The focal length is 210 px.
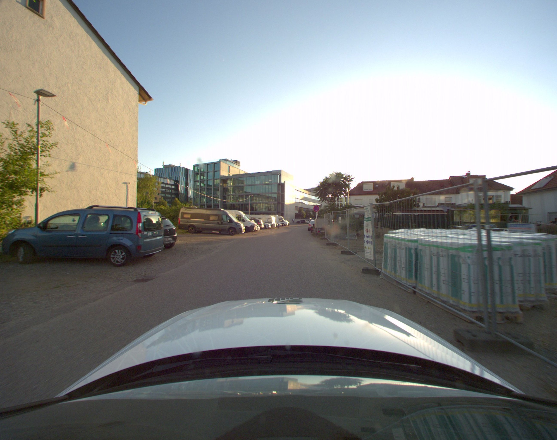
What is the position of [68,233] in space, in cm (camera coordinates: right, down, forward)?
(-649, 44, 632)

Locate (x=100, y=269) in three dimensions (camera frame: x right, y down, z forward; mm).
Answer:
(-5320, 1456, 6090)

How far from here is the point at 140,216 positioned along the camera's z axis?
6.73 metres

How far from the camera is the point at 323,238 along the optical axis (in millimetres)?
16263

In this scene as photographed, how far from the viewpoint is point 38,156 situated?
8350 millimetres

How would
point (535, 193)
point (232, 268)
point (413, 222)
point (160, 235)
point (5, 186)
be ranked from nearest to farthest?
point (232, 268) → point (160, 235) → point (5, 186) → point (413, 222) → point (535, 193)

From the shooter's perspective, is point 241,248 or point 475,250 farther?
point 241,248

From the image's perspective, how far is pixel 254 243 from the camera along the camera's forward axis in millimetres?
13139

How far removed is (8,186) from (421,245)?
43.0 feet

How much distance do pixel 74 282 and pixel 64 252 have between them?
245 centimetres

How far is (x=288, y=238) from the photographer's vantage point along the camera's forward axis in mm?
16958

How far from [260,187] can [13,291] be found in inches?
2999

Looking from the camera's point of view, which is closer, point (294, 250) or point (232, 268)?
point (232, 268)

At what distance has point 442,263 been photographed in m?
3.53

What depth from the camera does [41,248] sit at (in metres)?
6.32

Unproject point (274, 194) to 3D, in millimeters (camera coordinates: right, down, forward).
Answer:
(-3048, -8654, 76630)

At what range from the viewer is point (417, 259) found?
4206mm

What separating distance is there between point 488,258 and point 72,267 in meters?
9.83

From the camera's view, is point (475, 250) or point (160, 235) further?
point (160, 235)

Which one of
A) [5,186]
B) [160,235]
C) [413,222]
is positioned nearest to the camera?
[160,235]

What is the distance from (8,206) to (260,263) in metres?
9.15

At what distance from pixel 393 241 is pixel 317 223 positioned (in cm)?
1534

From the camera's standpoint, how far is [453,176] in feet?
116
